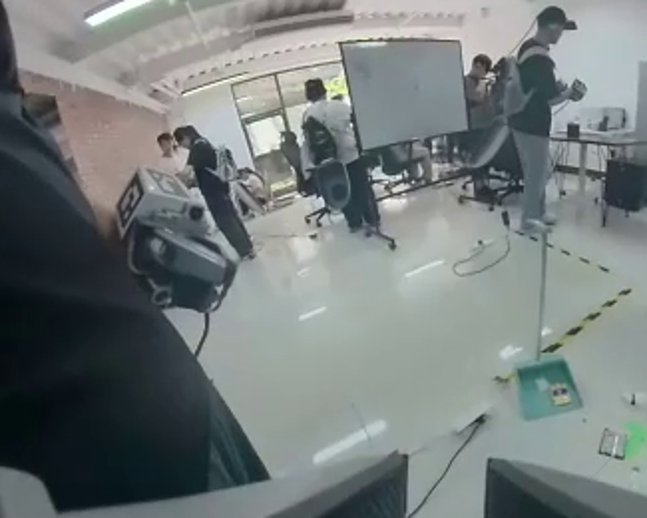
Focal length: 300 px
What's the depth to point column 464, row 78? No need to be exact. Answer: roughly 9 ft
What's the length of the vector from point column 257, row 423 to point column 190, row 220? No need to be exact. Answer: roughly 4 ft
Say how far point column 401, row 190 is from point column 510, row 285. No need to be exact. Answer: roughly 11 ft
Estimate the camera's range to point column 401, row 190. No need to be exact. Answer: roughly 16 ft
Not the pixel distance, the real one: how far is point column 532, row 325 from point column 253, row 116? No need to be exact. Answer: roughly 25 ft
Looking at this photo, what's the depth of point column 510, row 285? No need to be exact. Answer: roughly 5 ft
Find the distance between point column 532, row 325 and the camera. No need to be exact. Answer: roughly 4 ft
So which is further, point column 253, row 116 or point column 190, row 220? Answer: point column 253, row 116
